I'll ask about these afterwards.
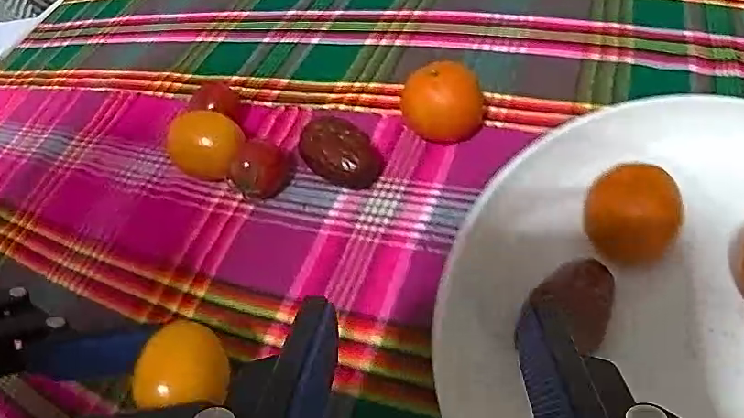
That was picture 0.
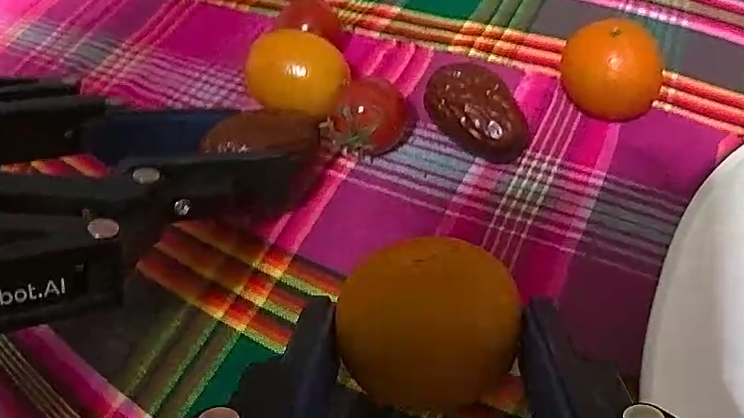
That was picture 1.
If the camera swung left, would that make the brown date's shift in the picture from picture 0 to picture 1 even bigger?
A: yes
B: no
A: yes
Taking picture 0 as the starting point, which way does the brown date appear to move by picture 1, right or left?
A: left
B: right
B: right
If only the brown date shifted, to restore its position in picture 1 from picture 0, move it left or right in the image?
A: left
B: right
B: right
